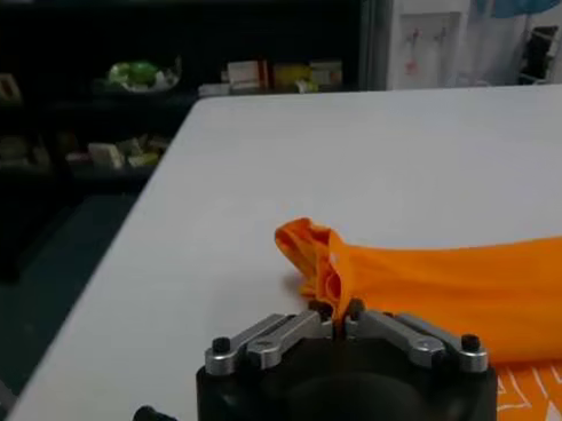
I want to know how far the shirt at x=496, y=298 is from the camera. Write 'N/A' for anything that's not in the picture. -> 25.3 centimeters
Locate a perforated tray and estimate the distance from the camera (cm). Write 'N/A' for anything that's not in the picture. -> N/A
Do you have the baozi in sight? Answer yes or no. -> No
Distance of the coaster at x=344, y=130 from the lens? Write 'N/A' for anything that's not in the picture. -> N/A
